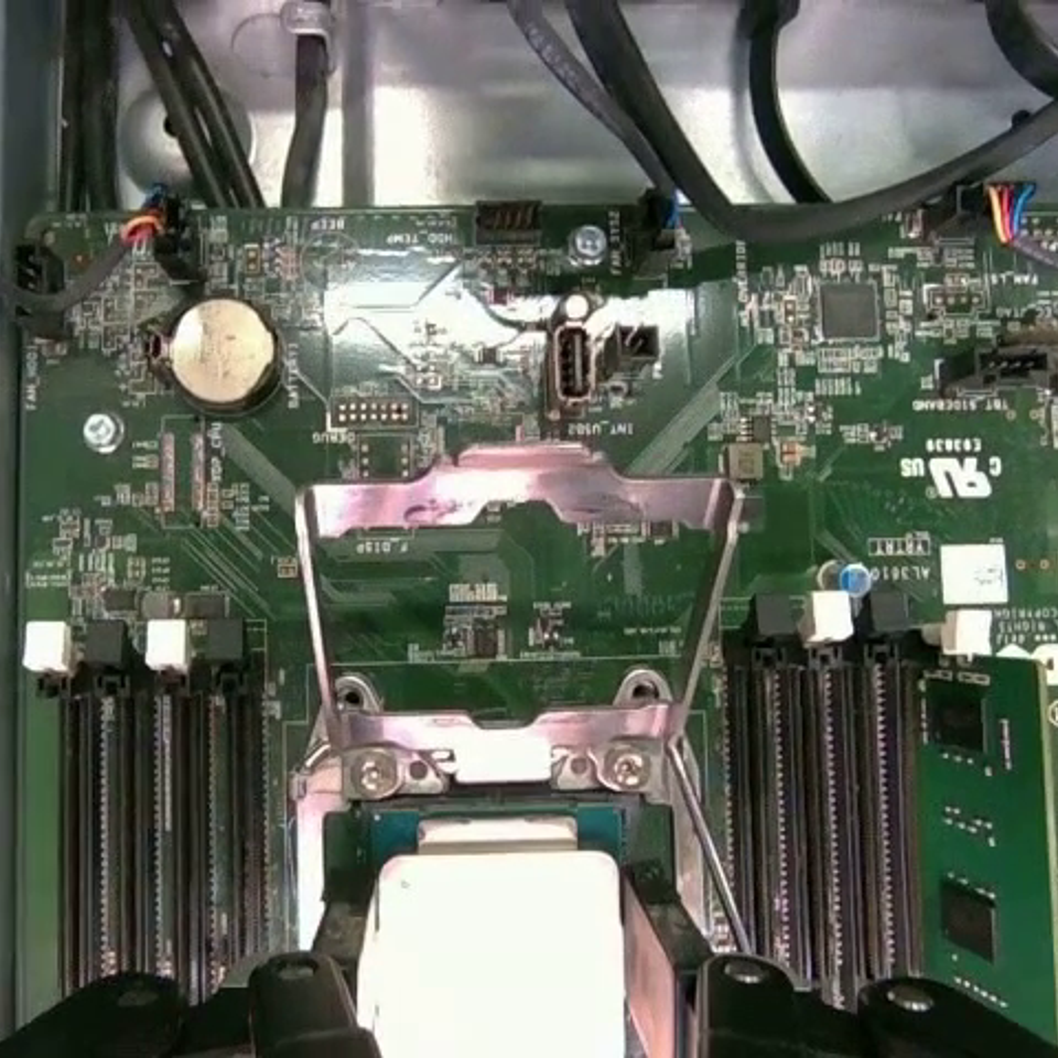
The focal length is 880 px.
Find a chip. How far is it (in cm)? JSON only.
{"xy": [966, 913], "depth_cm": 14.9}
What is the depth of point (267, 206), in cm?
17.2
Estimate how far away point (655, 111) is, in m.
0.131
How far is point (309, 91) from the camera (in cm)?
18.9
